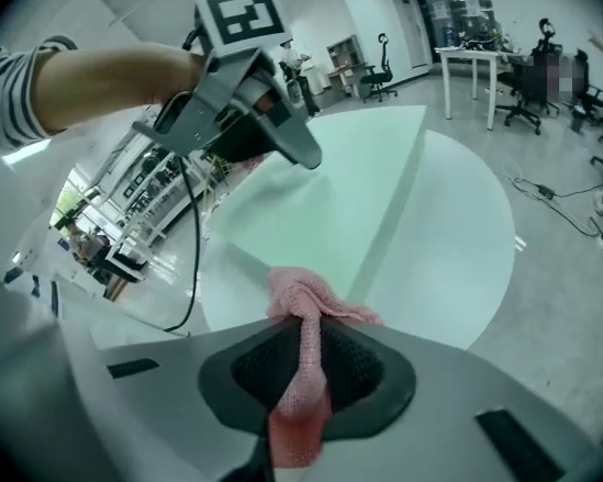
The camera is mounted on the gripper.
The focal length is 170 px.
**Question:** distance from camera to the cloth?
**Answer:** From the viewpoint of this photo, the cloth is 0.10 m away.

